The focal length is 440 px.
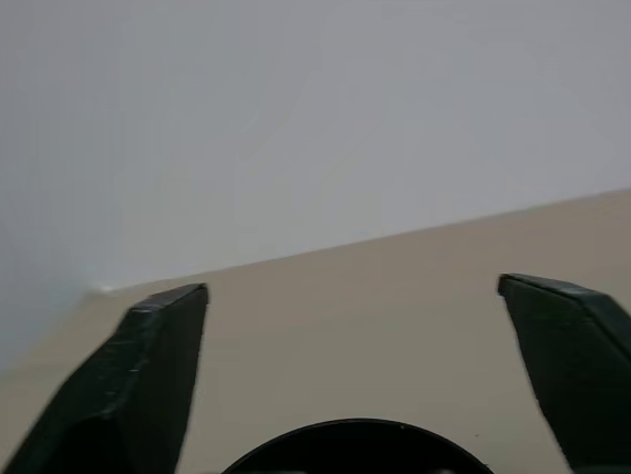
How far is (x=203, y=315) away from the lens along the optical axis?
10.2 cm

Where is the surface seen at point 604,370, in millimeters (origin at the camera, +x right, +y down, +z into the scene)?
(45, 21, 67)

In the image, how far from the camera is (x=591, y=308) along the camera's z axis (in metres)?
0.072

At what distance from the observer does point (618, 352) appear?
0.065 metres

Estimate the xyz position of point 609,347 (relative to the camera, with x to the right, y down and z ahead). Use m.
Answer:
(0.045, 0.017, 0.066)

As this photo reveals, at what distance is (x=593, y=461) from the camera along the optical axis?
0.070 metres

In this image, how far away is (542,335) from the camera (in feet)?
0.280

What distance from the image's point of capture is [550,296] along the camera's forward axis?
0.082 metres

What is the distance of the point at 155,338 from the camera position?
0.070 meters

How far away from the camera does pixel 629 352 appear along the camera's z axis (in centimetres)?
6.4

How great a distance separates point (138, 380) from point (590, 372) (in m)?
0.071

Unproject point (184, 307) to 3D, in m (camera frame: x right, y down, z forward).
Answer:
(-0.026, 0.014, 0.087)

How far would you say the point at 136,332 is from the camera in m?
0.070
